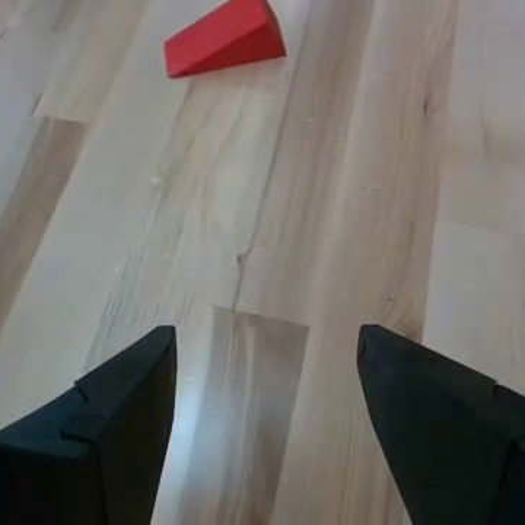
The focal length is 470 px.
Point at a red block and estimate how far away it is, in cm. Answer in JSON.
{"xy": [222, 40], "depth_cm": 24.7}
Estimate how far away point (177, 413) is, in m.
0.185
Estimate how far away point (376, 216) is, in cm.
20.9
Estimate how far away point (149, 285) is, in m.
0.208
